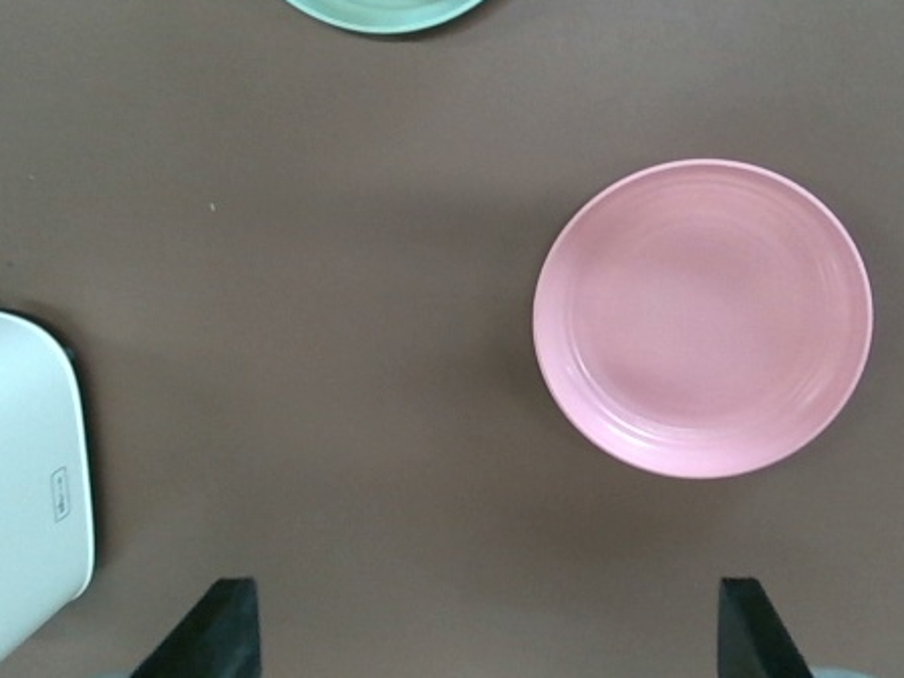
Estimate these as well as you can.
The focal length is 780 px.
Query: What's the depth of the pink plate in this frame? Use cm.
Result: 48.3 cm.
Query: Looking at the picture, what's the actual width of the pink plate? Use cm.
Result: 19.6 cm.
